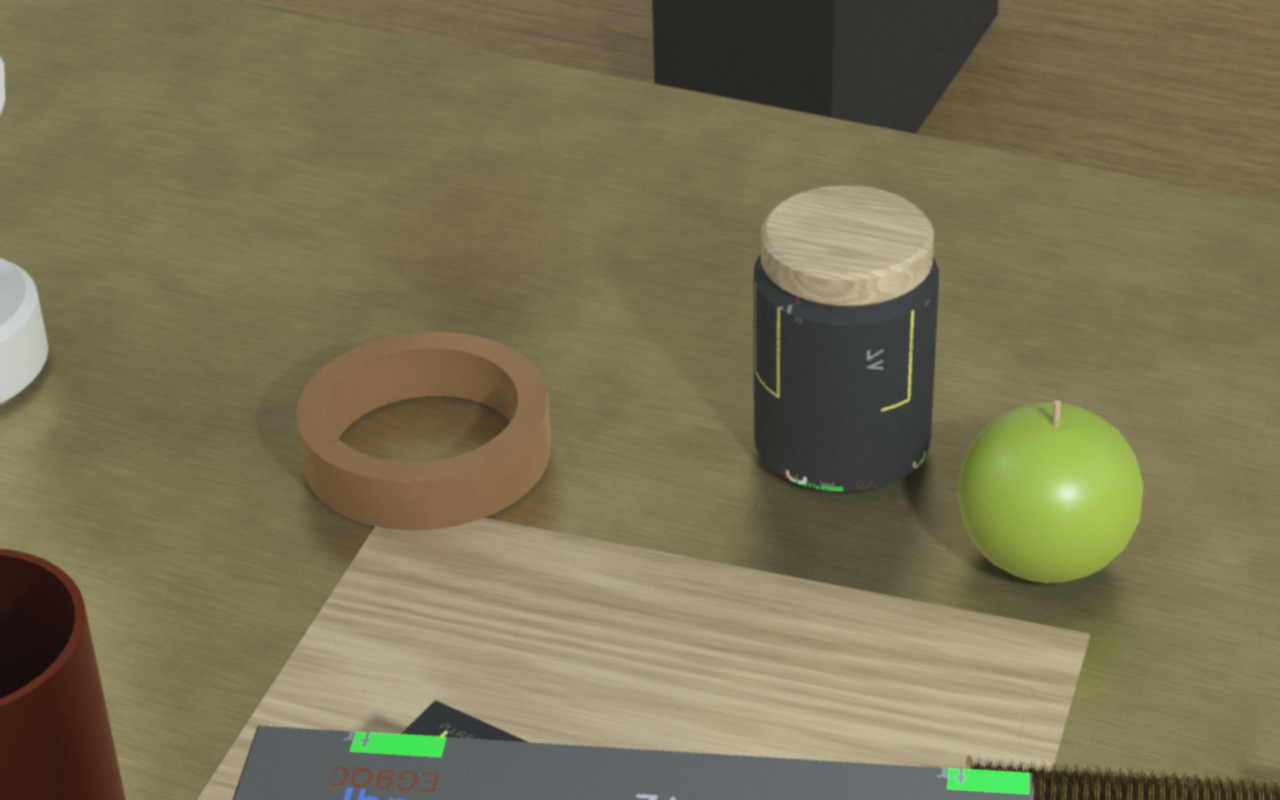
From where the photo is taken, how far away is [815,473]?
3.175ft

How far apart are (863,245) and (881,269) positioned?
0.67 inches

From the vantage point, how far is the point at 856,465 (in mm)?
963

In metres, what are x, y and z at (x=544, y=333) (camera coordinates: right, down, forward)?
(-0.041, -0.028, 1.072)

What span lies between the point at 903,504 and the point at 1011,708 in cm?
11.9

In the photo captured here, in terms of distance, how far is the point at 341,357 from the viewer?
1019mm

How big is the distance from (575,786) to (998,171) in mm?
667

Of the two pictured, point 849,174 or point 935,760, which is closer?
point 935,760

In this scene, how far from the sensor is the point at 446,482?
3.131 ft

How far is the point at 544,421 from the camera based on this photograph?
984 millimetres

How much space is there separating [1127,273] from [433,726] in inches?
16.54

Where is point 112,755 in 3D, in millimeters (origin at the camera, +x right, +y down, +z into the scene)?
(-167, 113, 796)

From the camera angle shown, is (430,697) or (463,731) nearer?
(463,731)

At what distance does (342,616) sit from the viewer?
927mm

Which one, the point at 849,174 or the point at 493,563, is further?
the point at 849,174

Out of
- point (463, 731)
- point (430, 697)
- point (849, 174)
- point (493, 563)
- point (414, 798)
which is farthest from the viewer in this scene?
point (849, 174)

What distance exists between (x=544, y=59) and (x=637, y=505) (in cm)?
202.3

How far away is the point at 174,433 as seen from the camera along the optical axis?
1.022 m

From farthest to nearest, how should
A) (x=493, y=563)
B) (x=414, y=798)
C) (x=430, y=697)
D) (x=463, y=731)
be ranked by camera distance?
(x=493, y=563)
(x=430, y=697)
(x=463, y=731)
(x=414, y=798)

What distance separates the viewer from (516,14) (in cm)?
304.0

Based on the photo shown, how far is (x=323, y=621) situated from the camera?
92.5cm

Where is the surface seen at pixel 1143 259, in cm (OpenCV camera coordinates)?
(22.2, -6.2, 110.5)

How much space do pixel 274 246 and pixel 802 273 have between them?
0.311 m
